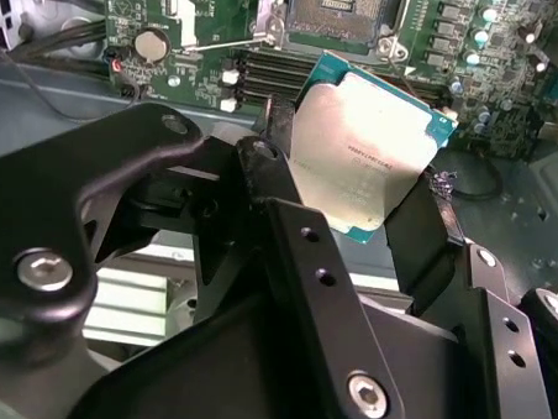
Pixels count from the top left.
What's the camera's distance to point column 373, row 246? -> about 25.9 centimetres
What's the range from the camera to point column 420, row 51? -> about 30.5 centimetres
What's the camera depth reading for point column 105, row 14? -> about 31.2 centimetres
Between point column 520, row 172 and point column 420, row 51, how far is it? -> about 10.3 centimetres
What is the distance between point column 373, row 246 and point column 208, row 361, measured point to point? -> about 20.1 centimetres
